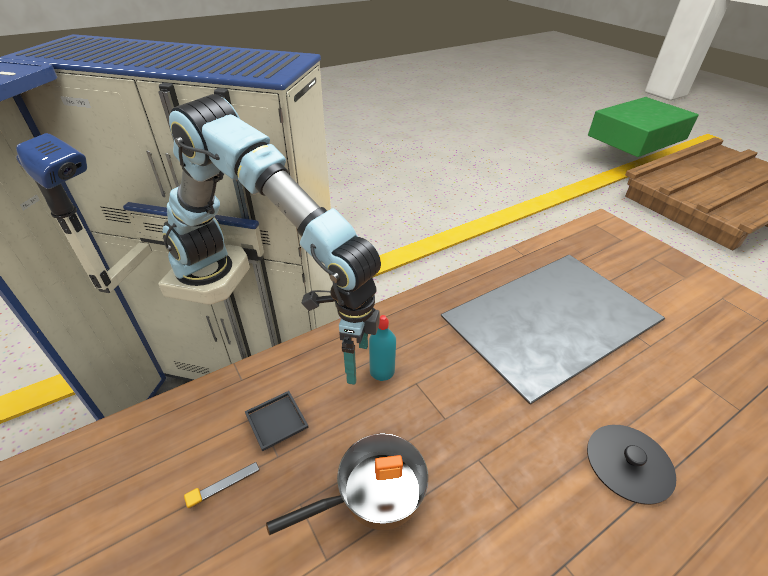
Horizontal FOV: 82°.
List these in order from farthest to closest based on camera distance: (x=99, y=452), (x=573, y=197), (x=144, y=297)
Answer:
(x=573, y=197) → (x=144, y=297) → (x=99, y=452)

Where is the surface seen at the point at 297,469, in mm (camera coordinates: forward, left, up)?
(953, 186, -391)

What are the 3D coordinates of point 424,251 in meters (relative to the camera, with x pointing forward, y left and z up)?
(2.905, -0.266, 0.240)

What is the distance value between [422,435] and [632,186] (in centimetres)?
318.6

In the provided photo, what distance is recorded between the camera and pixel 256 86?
0.995m

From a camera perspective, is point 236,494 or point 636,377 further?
point 636,377

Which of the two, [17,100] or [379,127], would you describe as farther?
[379,127]

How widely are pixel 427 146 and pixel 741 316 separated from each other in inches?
127.88

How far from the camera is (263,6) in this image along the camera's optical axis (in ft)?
28.596

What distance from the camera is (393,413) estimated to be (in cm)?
105.9

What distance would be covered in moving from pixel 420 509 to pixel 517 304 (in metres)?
0.676

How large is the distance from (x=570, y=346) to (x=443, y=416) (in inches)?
16.78

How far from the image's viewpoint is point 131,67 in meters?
1.054

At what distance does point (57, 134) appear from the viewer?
120.8 centimetres

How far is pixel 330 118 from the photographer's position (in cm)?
464.8

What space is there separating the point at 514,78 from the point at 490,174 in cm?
276.1

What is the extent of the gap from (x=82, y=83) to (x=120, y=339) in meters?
0.922

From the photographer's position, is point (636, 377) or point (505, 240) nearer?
point (636, 377)

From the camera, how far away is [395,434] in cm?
101.8

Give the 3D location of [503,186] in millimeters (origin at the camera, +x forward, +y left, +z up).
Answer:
(3618, -977, 830)

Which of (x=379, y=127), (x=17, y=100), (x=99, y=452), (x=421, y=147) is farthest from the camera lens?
(x=379, y=127)

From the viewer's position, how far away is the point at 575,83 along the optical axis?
5631 mm

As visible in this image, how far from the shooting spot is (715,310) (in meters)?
1.339
